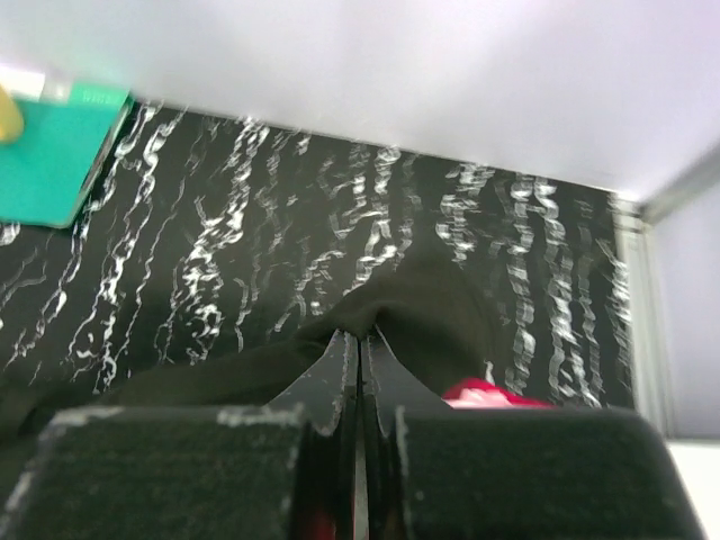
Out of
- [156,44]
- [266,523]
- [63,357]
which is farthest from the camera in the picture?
[156,44]

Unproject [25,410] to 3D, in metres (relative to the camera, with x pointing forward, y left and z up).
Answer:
(0.493, 0.384, -0.153)

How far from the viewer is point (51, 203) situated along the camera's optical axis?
23.07 inches

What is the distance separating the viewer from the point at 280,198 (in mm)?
640

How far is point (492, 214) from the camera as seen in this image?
2.201 ft

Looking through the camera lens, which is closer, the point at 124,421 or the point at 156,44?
the point at 124,421

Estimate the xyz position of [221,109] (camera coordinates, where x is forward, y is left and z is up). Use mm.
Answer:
(680, 223, 256)

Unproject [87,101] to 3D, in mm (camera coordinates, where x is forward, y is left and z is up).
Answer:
(652, 416, 259)

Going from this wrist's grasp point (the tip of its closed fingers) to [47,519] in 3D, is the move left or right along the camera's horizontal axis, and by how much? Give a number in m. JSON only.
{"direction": "left", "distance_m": 0.020}

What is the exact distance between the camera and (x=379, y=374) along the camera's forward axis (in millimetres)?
97

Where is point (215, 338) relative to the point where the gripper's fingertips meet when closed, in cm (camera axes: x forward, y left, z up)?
(40.0, 18.4, -6.0)

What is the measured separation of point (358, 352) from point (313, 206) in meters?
0.544

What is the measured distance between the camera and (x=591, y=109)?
580 mm

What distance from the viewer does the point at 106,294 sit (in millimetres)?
556

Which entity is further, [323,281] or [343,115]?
[343,115]

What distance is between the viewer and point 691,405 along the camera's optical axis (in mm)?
585

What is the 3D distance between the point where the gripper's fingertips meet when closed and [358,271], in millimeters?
459

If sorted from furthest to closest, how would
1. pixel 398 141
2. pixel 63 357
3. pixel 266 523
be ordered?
pixel 398 141 > pixel 63 357 > pixel 266 523

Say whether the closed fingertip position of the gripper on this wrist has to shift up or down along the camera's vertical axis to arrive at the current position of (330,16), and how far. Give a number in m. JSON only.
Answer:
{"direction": "up", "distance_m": 0.323}

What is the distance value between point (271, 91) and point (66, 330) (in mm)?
416

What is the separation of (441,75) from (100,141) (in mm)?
486

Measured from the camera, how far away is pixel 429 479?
3.1 centimetres

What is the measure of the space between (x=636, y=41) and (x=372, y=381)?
57.1 cm

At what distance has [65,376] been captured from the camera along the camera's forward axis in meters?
0.512

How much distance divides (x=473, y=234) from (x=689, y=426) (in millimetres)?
385

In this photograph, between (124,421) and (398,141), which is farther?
(398,141)

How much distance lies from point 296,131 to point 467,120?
262 mm
